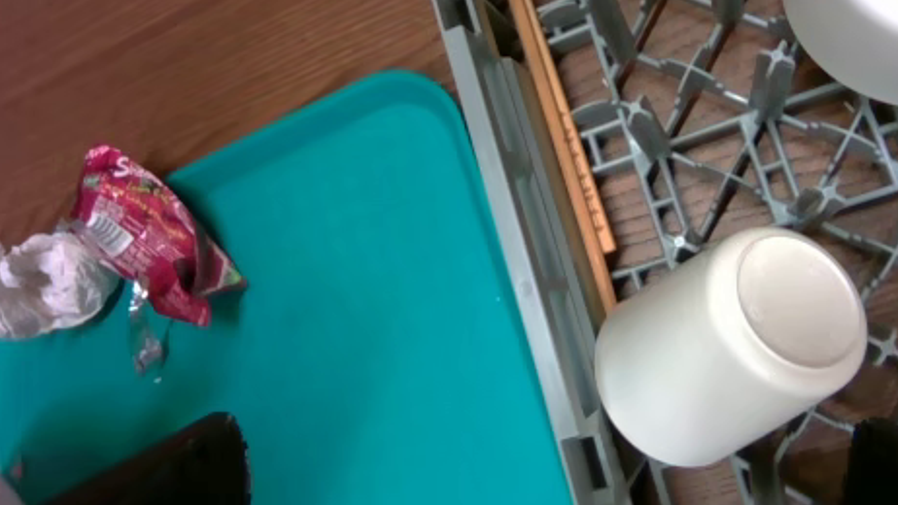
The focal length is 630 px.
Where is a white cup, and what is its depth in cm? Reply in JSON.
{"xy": [735, 348], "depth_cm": 19.0}
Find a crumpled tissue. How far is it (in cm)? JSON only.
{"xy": [26, 284], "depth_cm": 38.2}
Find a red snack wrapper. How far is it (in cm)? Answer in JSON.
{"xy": [142, 232], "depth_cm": 37.7}
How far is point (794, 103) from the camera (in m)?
0.290
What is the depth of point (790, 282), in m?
0.198
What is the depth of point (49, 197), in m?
0.442
